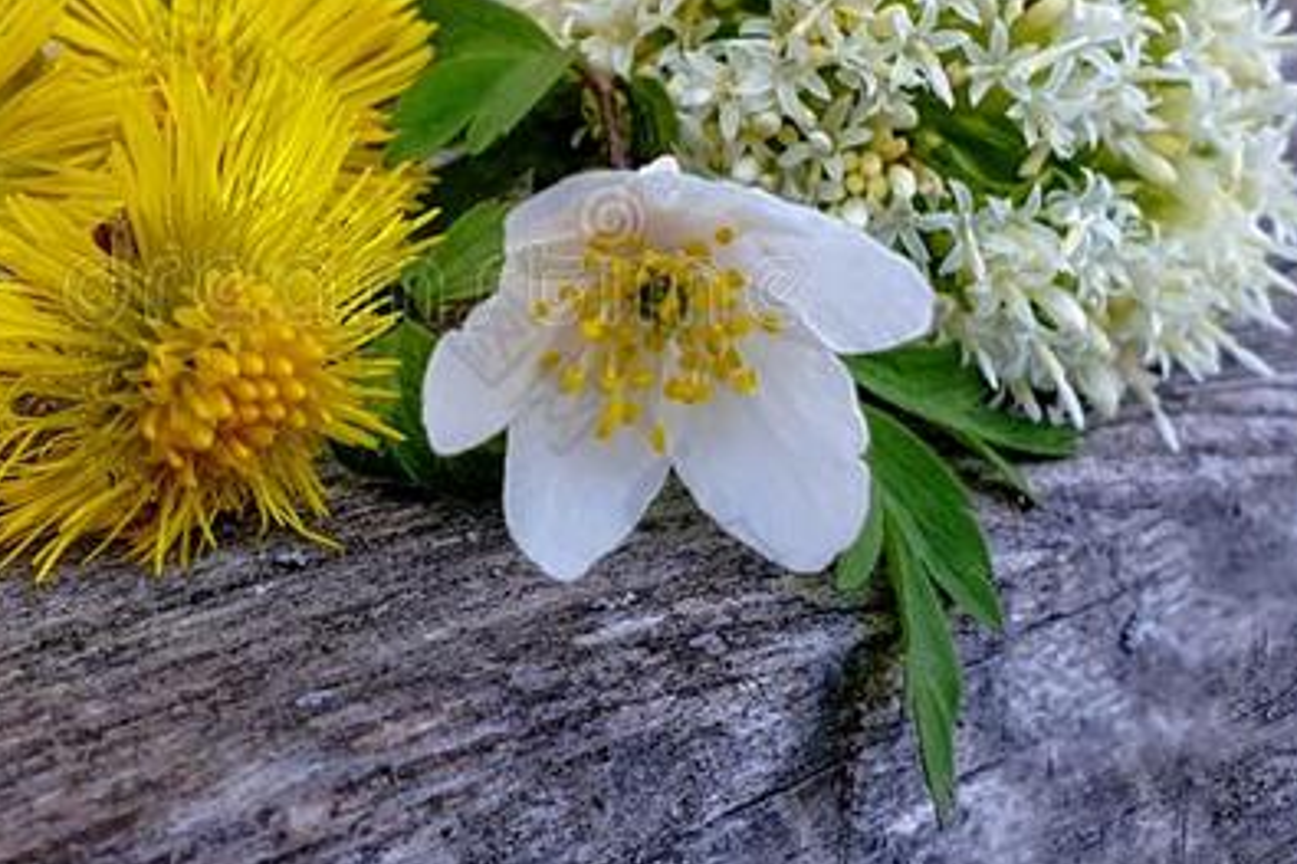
Question: I want to know how far the yellow flower center at pixel (655, 330) is from the camera.
Answer: Approximately 8.4 inches.

Question: Would you say the white flower cluster lies more than 20 inches from where the camera is? Answer yes or no.
Answer: No.

Question: what is distance of the green leaf at pixel (927, 675) to the camera
Answer: Approximately 8.0 inches.

Question: I need to know if the white anemone flower at pixel (674, 363) is closer than 6.1 inches to the camera. Answer yes or no.
Answer: No.

Question: If I'm looking through this camera, how far away is the flower bouquet?
Answer: Approximately 9.1 inches.

Question: Taking depth into account, what's the distance between the yellow flower center at pixel (655, 330) and point (109, 744)?
Answer: Approximately 1.7 inches.

Question: Not the pixel distance, the real one: how far is the white flower cluster at pixel (986, 41) from the green leaf at pixel (927, 675)?
Answer: Approximately 1.7 inches.

Question: What's the depth of point (109, 744) in this frame?
Answer: Approximately 7.6 inches.

